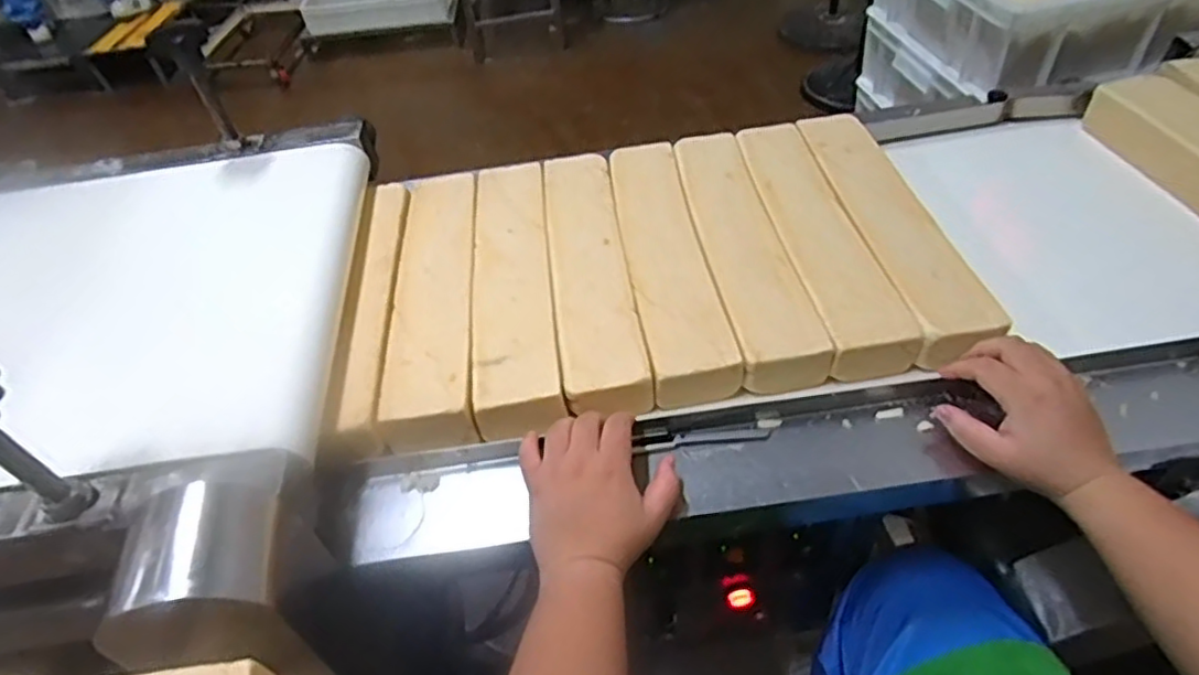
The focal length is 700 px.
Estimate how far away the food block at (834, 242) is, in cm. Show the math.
Endpoints: (784, 124), (884, 375)
True size: about 27.8 cm
Size in pixels = sqrt((884 - 784)^2 + (375 - 124)^2) = 270 px
Distance = focal length * true size / size in pixels = 700 * 27.8 / 270 = 72.1 cm
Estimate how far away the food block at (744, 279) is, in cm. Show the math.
Endpoints: (715, 135), (794, 391)
True size: about 27.7 cm
Size in pixels = sqrt((794 - 715)^2 + (391 - 135)^2) = 268 px
Distance = focal length * true size / size in pixels = 700 * 27.7 / 268 = 72.4 cm
